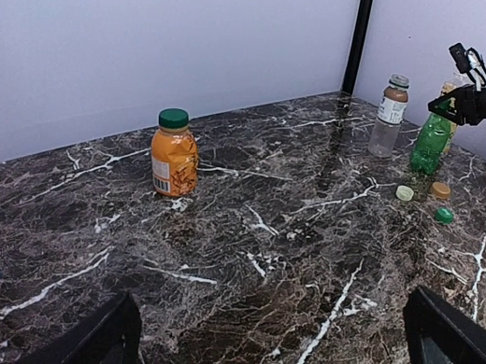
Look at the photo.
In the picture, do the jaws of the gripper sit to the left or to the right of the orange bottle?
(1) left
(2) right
(2)
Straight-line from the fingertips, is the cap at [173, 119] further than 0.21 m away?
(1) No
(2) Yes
(2)
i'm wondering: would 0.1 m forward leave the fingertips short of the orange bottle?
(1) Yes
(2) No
(1)
